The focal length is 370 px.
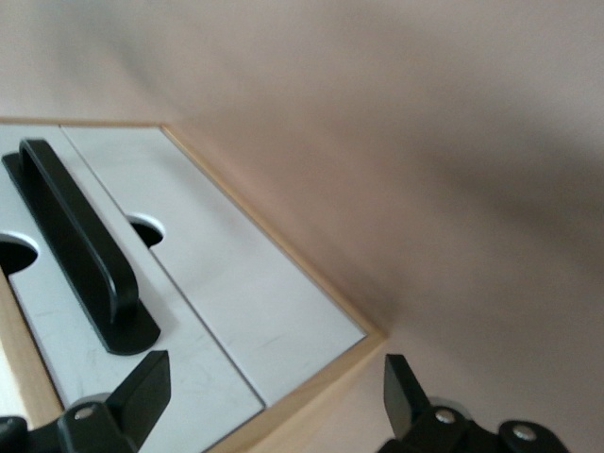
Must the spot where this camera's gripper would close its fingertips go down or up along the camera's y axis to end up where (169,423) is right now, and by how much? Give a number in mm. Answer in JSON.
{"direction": "down", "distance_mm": 36}

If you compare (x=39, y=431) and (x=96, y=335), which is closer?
(x=39, y=431)

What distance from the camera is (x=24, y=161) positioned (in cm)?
27.1

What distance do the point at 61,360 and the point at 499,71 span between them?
10.75 inches

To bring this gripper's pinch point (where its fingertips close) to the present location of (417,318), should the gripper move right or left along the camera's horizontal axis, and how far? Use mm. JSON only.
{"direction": "right", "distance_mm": 89}

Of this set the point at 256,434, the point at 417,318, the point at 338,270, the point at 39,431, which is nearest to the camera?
the point at 39,431

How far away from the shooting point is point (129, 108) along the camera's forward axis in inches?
18.58

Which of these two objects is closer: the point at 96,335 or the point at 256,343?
the point at 96,335

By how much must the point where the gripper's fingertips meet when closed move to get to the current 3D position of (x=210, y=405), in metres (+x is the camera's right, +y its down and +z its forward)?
(-0.038, 0.033, 0.026)

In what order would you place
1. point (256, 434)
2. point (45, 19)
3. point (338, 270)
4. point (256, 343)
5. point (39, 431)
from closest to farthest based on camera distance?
point (39, 431), point (256, 434), point (256, 343), point (338, 270), point (45, 19)

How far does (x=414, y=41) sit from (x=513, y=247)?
0.135 metres

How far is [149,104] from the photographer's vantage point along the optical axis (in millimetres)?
438

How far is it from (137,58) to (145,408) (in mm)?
434

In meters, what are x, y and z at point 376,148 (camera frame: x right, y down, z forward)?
(0.049, -0.054, 0.250)

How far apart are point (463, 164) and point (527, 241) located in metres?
0.055

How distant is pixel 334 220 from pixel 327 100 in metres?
0.090

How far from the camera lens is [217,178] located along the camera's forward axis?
0.360 meters

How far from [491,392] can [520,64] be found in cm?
19.2

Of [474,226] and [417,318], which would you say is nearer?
[474,226]

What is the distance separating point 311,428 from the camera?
0.296m

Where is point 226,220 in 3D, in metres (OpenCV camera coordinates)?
(-0.068, -0.007, 0.316)

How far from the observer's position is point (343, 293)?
0.291 metres

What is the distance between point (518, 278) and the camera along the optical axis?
20.6cm

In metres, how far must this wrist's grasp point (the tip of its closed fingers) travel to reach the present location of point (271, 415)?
0.053

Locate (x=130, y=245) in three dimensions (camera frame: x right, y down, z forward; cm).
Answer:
(-12.3, 1.3, 25.7)

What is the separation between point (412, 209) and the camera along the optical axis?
0.789ft

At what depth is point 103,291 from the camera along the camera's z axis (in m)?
0.213
